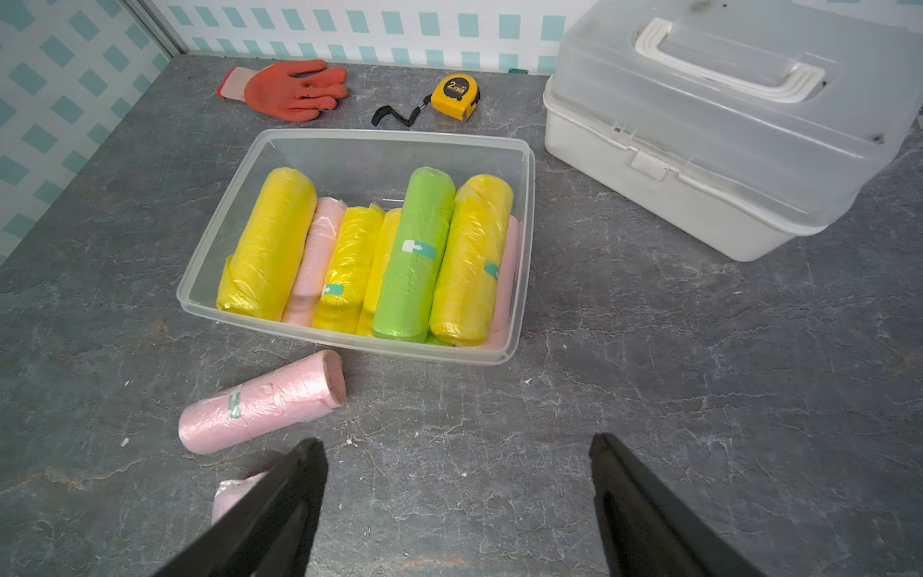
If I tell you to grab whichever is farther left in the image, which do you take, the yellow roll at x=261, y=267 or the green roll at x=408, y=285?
the yellow roll
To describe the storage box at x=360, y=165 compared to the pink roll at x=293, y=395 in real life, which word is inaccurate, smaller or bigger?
smaller
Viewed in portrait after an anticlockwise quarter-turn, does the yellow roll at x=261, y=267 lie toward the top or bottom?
bottom
